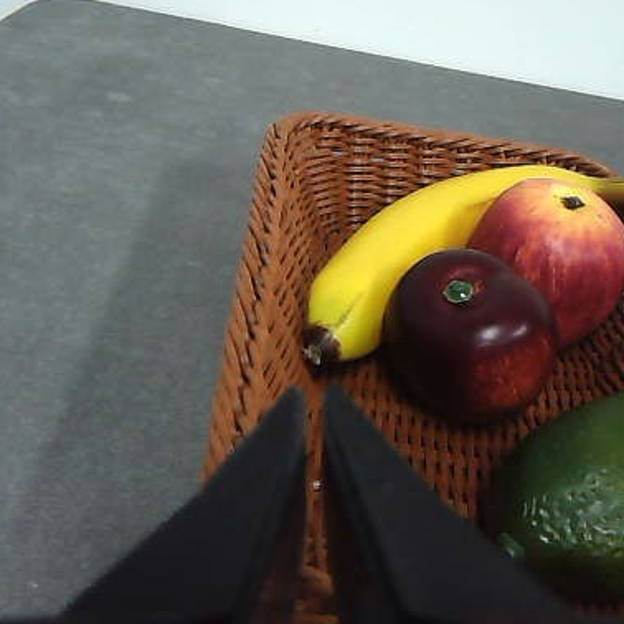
If every pixel's x is replaced by the image width minus x, which side of the avocado at x=609, y=494 does the banana at x=411, y=243 land on, right or left?
[a] right [b] left
=> a
Were this image turned on its side clockwise, would the dark red fruit at x=471, y=334 be shown below or above the avocado at x=609, y=494?
[a] above [b] below
=> a
If a tool sweeps the banana at x=411, y=243 rightward in the camera image, does the banana at x=411, y=243 get closer to the red-orange apple at x=557, y=253?
[a] no [b] yes
=> b
Which way, left or right, should a helper shove the red-orange apple at x=557, y=253, as seen by the camera, so the gap between it and the gripper shrinks?
[a] right [b] left
=> b
Which of the banana at x=411, y=243 or the avocado at x=609, y=494 leaves more empty space between itself and the top of the image?
[a] the avocado [b] the banana
=> a
If the gripper always grabs whichever remaining object is closest to the camera, would it grab the avocado at x=609, y=494 earlier than the banana at x=411, y=243?
[a] yes [b] no
=> a
